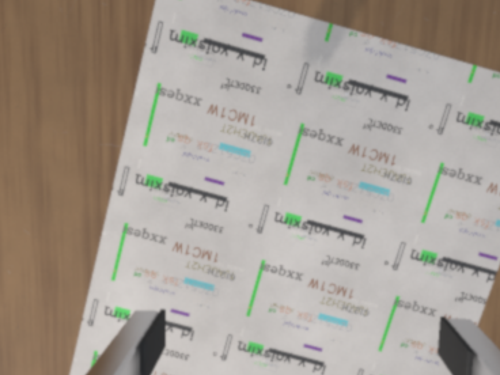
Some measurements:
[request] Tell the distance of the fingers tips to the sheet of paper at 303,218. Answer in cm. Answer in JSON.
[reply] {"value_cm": 6.8}
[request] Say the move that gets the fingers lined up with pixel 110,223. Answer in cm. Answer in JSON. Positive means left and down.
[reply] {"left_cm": 9.9, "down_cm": -2.6}
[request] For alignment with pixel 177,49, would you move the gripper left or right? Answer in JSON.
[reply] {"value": "left"}
